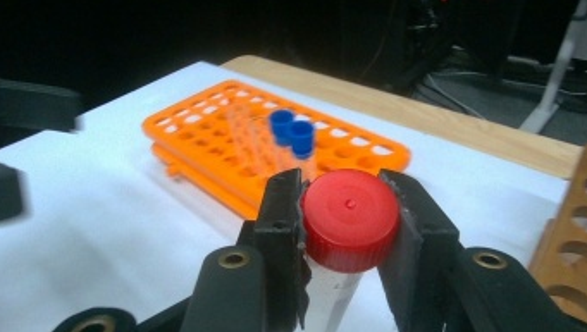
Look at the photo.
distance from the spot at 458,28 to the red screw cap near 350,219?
Looks like 85.0 inches.
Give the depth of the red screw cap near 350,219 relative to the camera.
Somewhere near 2.9 inches.
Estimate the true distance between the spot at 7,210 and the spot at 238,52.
My estimate is 63.5 inches.
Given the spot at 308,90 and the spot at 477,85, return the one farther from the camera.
Farther: the spot at 477,85
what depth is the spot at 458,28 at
Roughly 75.9 inches.
